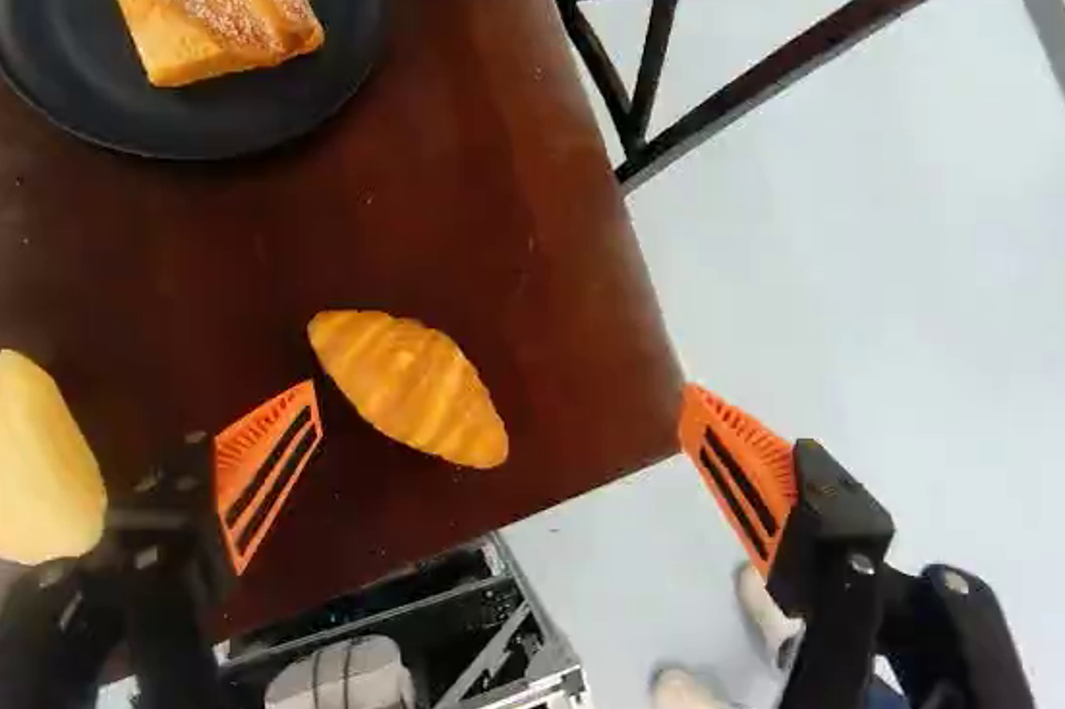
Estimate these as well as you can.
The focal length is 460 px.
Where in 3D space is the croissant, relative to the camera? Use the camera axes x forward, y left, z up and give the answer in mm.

(257, 52, -49)

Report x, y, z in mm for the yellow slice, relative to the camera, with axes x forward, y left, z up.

(282, 197, 153)

